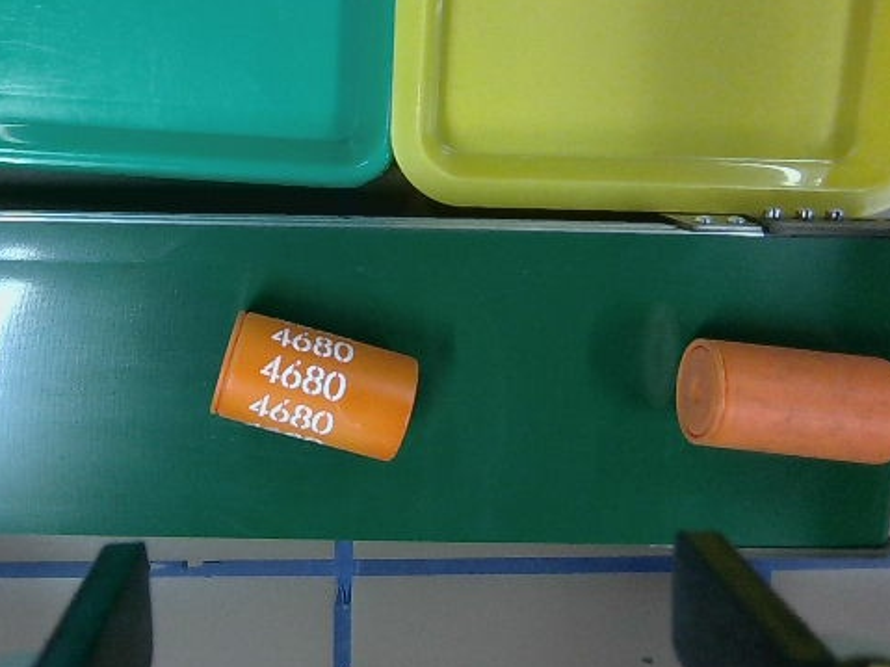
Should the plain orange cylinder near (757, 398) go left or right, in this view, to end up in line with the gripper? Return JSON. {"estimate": "left"}
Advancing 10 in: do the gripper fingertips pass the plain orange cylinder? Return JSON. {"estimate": true}
